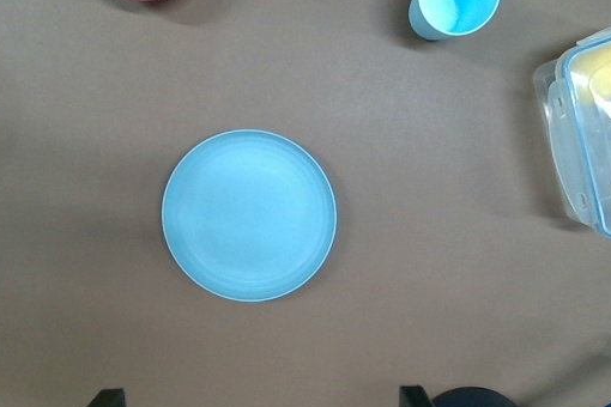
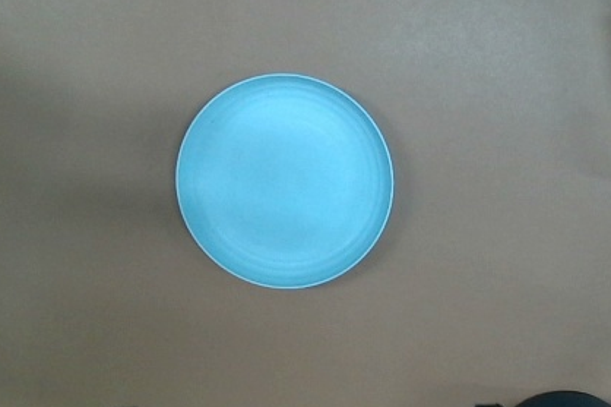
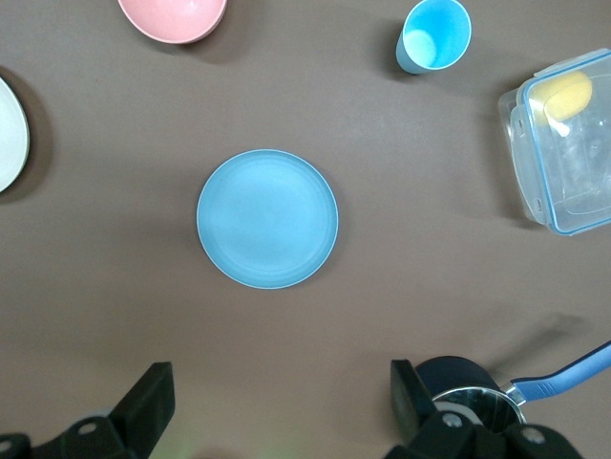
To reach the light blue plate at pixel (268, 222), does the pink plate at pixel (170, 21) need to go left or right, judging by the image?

right

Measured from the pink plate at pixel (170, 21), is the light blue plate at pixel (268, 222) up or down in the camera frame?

down

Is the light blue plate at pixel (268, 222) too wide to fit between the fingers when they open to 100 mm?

yes

